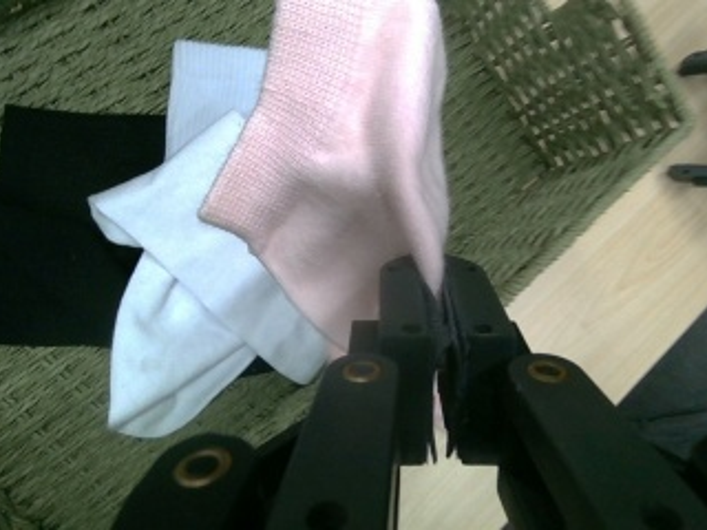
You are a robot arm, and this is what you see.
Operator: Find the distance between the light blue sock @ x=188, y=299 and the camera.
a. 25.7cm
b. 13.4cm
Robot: a
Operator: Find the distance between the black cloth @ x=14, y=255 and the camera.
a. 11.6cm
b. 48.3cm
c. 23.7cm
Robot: c
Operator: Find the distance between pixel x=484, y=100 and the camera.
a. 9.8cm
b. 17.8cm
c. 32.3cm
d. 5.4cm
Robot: c
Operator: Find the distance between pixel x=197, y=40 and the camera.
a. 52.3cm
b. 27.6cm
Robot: b
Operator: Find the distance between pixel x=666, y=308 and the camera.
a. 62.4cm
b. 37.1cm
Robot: b
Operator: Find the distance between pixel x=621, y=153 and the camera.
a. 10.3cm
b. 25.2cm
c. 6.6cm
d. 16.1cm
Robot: b
